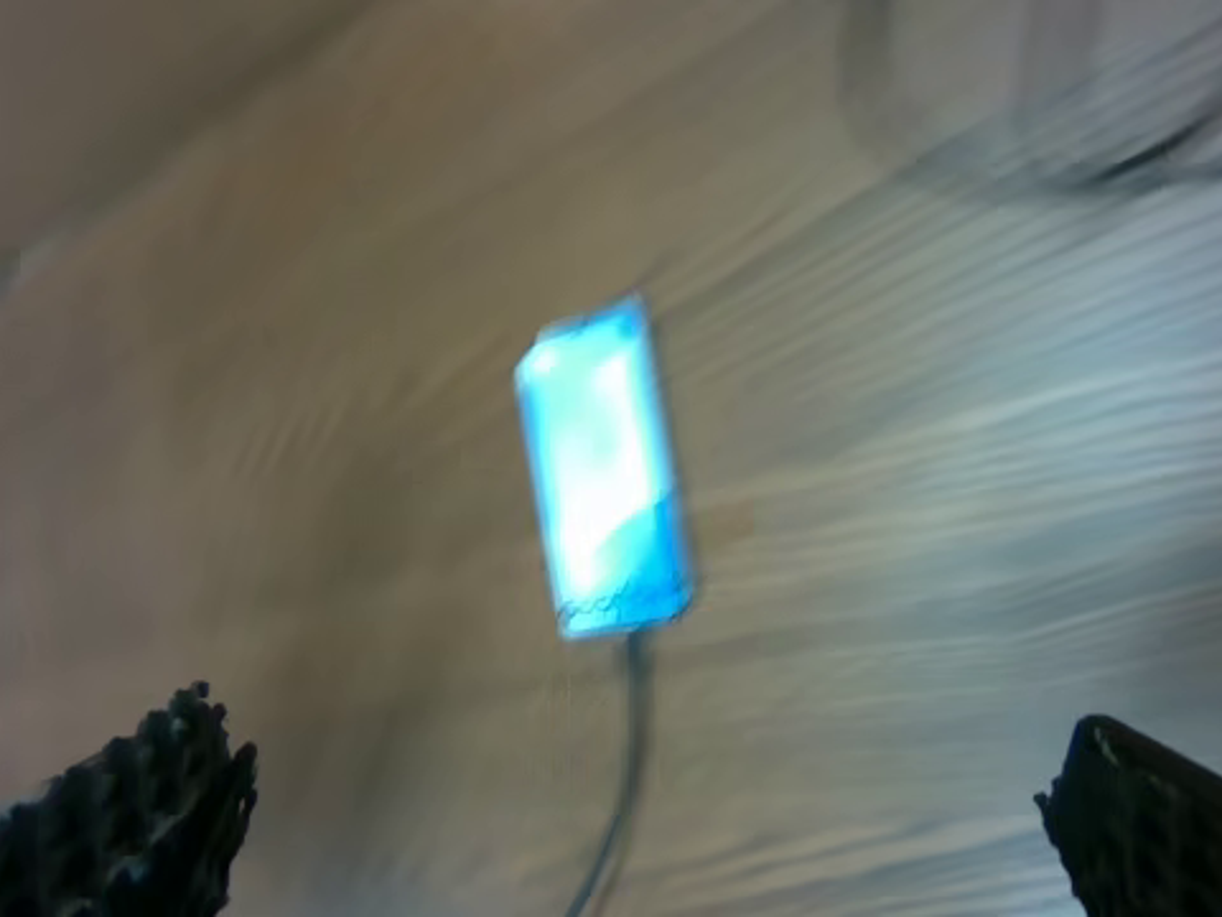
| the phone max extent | 167mm. |
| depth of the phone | 435mm. |
